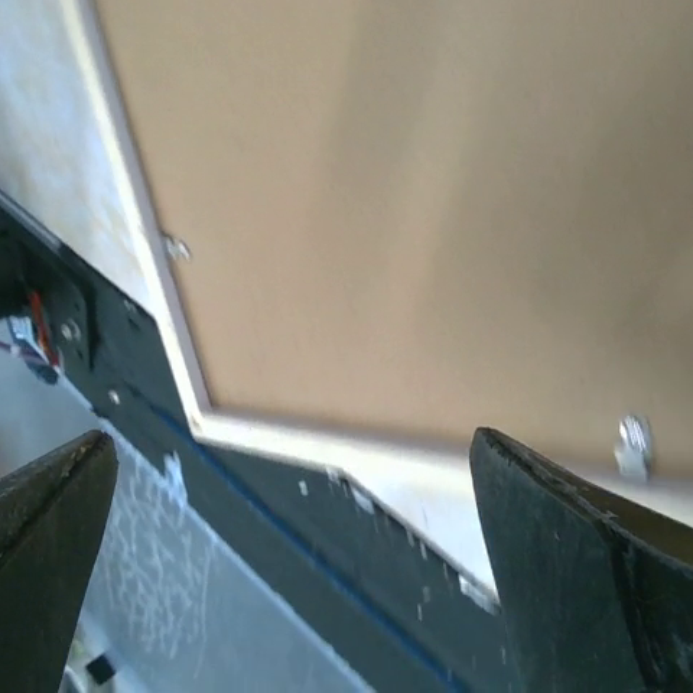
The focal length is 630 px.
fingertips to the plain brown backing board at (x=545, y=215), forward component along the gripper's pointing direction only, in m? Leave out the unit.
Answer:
0.066
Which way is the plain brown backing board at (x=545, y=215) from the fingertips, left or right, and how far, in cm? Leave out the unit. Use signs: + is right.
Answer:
+7.3
